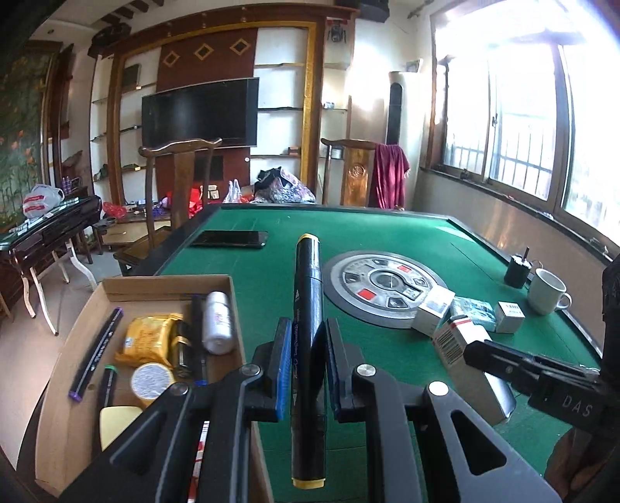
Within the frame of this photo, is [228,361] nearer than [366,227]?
Yes

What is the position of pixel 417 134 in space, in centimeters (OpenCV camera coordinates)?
(94.0, -109.3, 167.7)

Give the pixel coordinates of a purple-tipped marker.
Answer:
[97,353]

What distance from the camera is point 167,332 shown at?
0.668 feet

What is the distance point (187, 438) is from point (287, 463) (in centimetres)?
13.6

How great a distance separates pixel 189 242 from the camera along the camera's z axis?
0.471 metres

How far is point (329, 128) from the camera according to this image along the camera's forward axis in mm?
1920

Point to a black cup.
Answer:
[517,271]

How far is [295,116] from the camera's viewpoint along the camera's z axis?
192.2 cm

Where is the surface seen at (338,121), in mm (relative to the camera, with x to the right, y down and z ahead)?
(279, -1268, 1884)

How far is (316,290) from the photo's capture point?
0.128m

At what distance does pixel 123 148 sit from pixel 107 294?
2661mm

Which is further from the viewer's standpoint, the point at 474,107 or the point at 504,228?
the point at 474,107

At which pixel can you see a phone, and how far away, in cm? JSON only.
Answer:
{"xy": [230, 238], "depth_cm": 47.9}

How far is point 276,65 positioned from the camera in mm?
1646

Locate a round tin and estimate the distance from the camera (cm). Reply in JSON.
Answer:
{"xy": [150, 380], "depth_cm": 14.3}

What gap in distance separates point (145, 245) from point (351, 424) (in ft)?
3.990

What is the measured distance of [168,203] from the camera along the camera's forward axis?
2015mm

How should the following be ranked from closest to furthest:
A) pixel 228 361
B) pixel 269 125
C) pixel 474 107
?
1. pixel 228 361
2. pixel 474 107
3. pixel 269 125

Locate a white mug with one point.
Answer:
(546, 292)

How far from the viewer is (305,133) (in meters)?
1.945

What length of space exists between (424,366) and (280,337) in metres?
0.203

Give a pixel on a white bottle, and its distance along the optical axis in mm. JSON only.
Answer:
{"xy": [218, 323], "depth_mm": 222}
